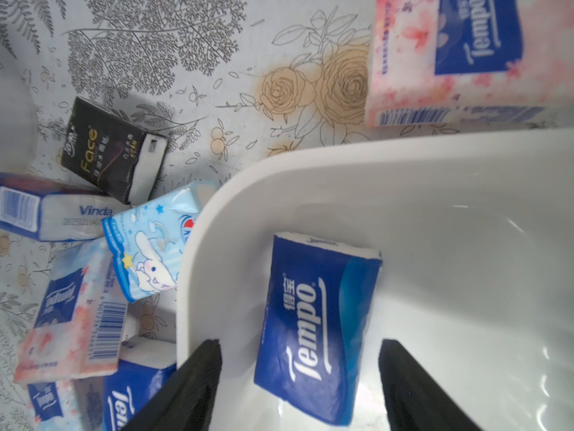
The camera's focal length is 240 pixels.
<question>Operator check: the light blue packet at 146,232 left or right of TCP?</question>
<answer>Left.</answer>
<question>how far to strafe and how far to raise or lower to aim at the dark blue tempo packet at 323,274
Report lengths in meters.</question>
<answer>Right by 0.010 metres, then up by 0.019 metres.</answer>
<question>How far in front of the tool tip does the dark blue tempo packet at 323,274 sit along the gripper's axis, ignoring sideways offset in meters?</question>
<answer>0.022 metres.</answer>
<question>What's the remaining forward stroke to the light blue packet at 146,232 in meters?</question>
<answer>0.055 metres.</answer>
